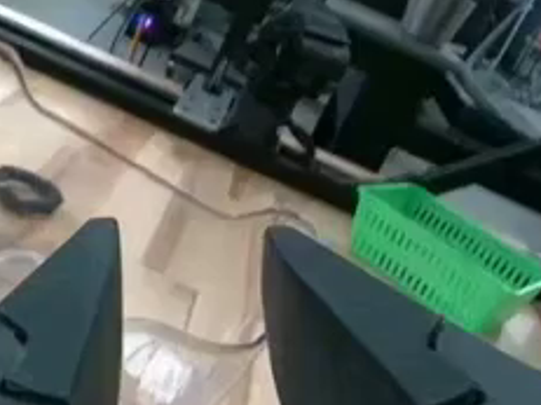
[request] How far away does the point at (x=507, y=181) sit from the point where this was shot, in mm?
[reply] Approx. 848 millimetres.
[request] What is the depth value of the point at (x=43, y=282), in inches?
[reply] Approx. 3 inches.
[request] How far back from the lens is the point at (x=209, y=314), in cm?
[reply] Approx. 40 centimetres.
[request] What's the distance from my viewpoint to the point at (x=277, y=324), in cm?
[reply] Approx. 10 centimetres.
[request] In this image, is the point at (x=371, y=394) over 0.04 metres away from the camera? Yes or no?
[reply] Yes.
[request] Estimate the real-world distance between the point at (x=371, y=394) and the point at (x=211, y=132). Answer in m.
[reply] Approx. 0.56 metres.
